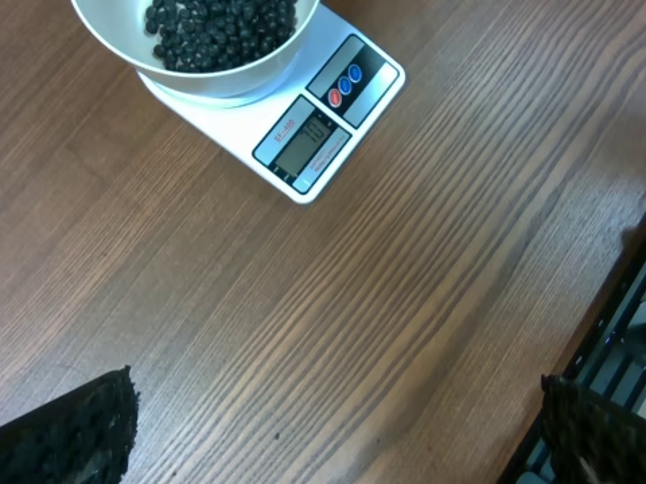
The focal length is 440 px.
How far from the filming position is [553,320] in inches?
14.41

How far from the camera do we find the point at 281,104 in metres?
0.360

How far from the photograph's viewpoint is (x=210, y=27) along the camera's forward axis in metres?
0.336

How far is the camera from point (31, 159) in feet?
1.216

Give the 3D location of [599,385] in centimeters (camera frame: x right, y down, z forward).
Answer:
(22.9, 11.9, 34.5)

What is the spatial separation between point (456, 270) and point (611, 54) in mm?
267

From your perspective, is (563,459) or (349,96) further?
(349,96)

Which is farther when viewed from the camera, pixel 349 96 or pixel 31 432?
pixel 349 96

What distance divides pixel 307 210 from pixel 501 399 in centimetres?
22.8

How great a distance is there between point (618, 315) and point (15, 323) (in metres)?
0.491

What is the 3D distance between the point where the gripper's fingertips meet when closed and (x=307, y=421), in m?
0.276

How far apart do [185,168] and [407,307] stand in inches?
8.65

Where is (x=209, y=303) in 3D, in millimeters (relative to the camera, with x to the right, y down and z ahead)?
(-91, 49, 359)

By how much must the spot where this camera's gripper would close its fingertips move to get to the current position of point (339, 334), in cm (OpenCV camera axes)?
(0.9, 4.2, 26.3)

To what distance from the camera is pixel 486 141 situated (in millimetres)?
387

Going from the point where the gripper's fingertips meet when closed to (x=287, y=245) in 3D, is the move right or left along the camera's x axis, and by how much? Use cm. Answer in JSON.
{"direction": "left", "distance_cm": 3.4}

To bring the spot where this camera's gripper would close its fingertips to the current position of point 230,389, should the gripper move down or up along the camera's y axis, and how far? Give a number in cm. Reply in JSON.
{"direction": "down", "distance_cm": 8.3}

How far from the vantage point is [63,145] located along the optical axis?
14.70 inches

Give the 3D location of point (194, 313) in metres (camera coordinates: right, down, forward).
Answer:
(-0.103, 0.058, 0.357)

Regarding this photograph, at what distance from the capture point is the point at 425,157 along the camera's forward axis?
38.2cm

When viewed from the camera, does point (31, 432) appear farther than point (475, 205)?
No

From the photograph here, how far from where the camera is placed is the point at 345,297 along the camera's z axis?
36.3 cm

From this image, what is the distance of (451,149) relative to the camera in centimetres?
38.5

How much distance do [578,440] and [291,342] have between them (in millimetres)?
287

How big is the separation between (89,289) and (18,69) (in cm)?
19.9
